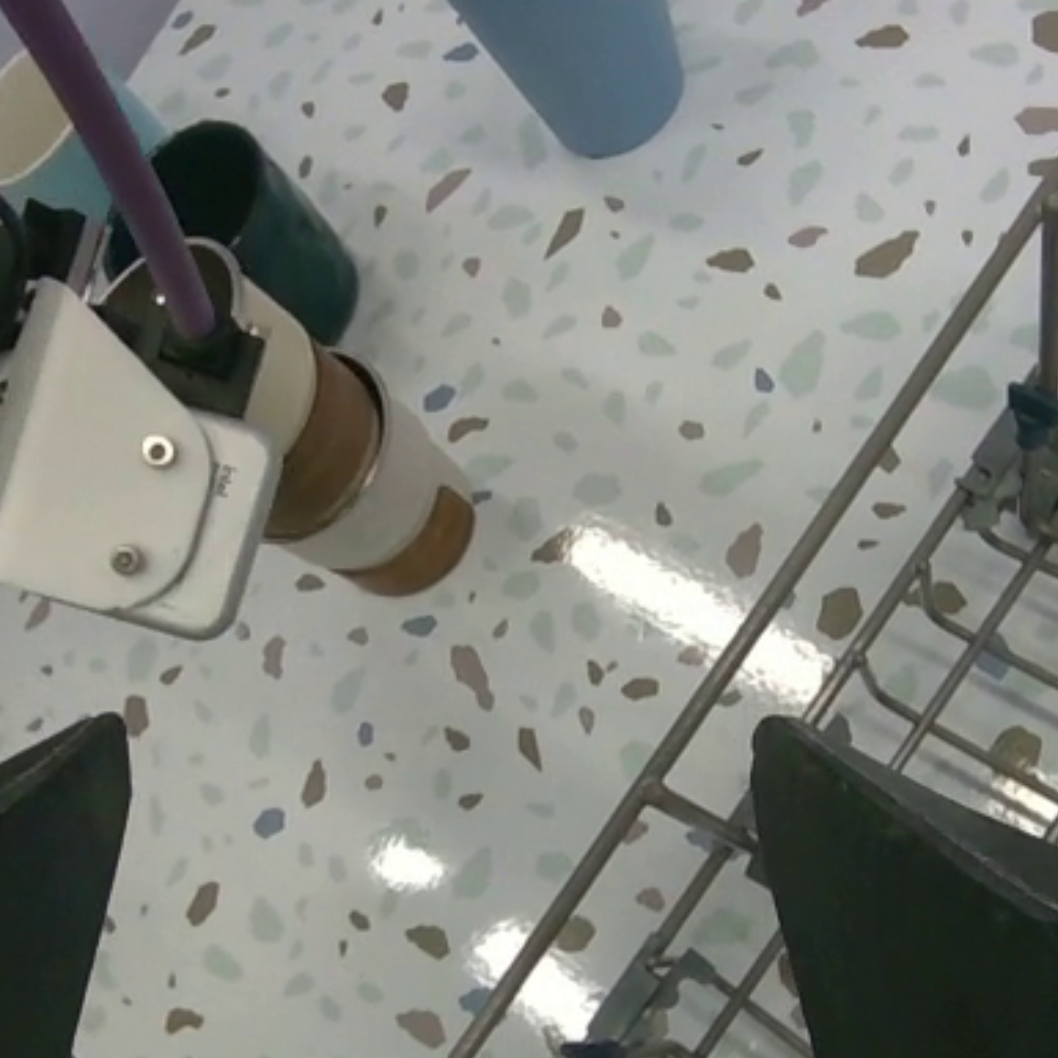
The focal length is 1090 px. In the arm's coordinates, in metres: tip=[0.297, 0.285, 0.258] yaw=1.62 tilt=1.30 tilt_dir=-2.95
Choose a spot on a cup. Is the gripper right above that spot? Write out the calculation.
Cup: at (289, 240)
Going straight down, the gripper lands at: (631, 839)
Offset right in the picture ≈ -0.160 m
Offset up in the picture ≈ 0.280 m
Picture right, in the arm's axes = (cos(yaw), sin(yaw)) = (cos(1.62), sin(1.62)) = (-0.049, 0.999)
Picture up, in the arm's axes = (-sin(yaw), cos(yaw)) = (-0.999, -0.049)
Move = offset right * picture right + offset up * picture up = -0.160 * (-0.049, 0.999) + 0.280 * (-0.999, -0.049) = (-0.272, -0.174) m
Target = tip + move = (0.297, 0.285) + (-0.272, -0.174) = (0.025, 0.111) m
Length of the move = sqrt((-0.272)^2 + (-0.174)^2) = 0.323 m
Lined up (within 0.02 m)? 0.323 >= 0.02, so no
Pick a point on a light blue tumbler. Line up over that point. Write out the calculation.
Light blue tumbler: at (570, 12)
Going straight down, the gripper lands at: (631, 839)
Offset right in the picture ≈ -0.022 m
Offset up in the picture ≈ 0.309 m
Picture right, in the arm's axes = (cos(yaw), sin(yaw)) = (cos(1.62), sin(1.62)) = (-0.049, 0.999)
Picture up, in the arm's axes = (-sin(yaw), cos(yaw)) = (-0.999, -0.049)
Move = offset right * picture right + offset up * picture up = -0.022 * (-0.049, 0.999) + 0.309 * (-0.999, -0.049) = (-0.308, -0.037) m
Target = tip + move = (0.297, 0.285) + (-0.308, -0.037) = (-0.011, 0.248) m
Length of the move = sqrt((-0.308)^2 + (-0.037)^2) = 0.310 m
Lined up to begin with (within 0.02 m)? 0.310 >= 0.02, so no
